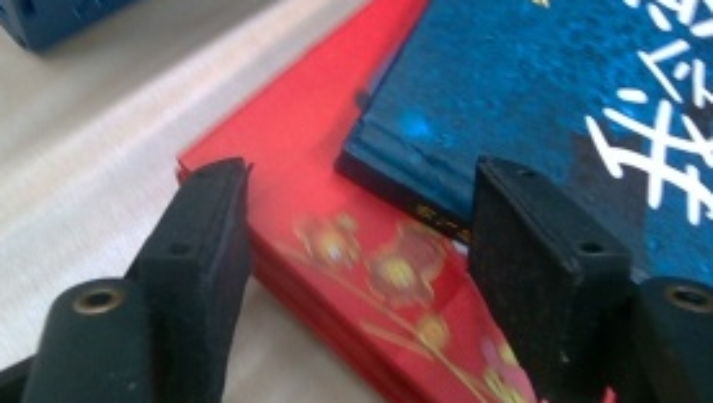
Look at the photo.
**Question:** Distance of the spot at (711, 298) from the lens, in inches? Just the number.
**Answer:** 2.7

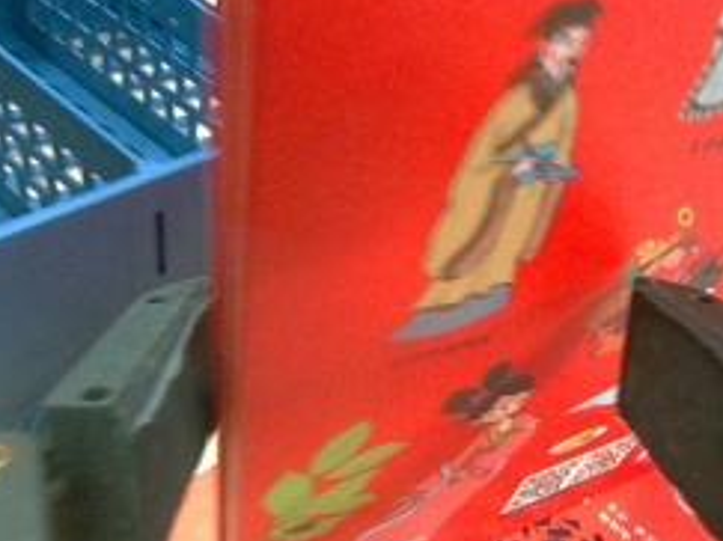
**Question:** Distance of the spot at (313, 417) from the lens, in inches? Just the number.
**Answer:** 4.0

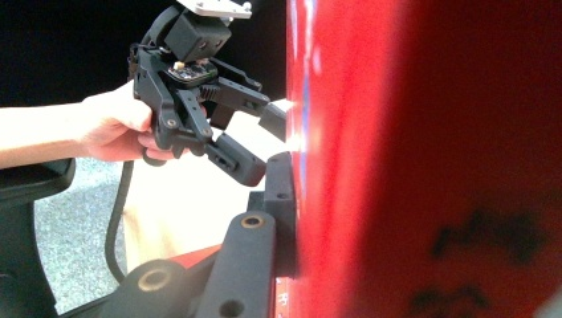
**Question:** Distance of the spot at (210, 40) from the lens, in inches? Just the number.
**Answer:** 8.4

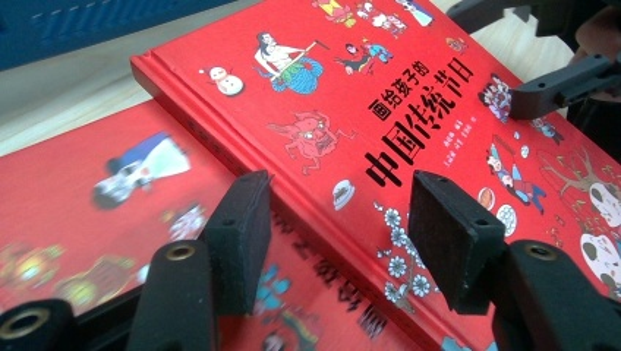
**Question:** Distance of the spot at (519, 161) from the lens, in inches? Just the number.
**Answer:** 6.0

